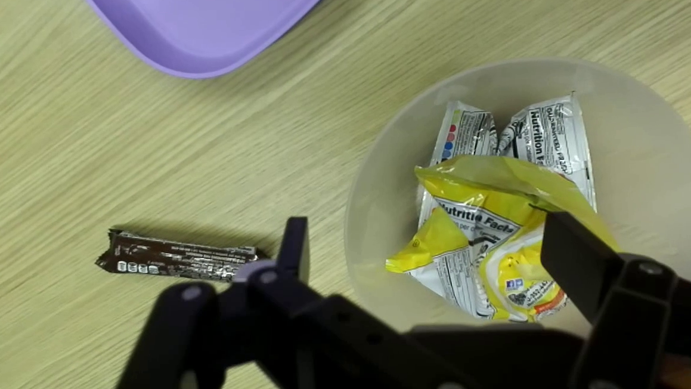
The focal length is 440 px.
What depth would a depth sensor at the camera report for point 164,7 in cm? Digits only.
31.0
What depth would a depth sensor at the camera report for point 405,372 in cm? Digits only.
7.4
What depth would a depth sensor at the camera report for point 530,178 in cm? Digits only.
21.5
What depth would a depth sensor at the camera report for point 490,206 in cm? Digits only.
20.1
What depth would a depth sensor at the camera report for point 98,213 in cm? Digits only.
36.0
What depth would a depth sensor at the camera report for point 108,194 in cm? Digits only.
35.5
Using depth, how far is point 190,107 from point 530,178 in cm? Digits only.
24.6
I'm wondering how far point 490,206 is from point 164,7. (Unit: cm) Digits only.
26.5
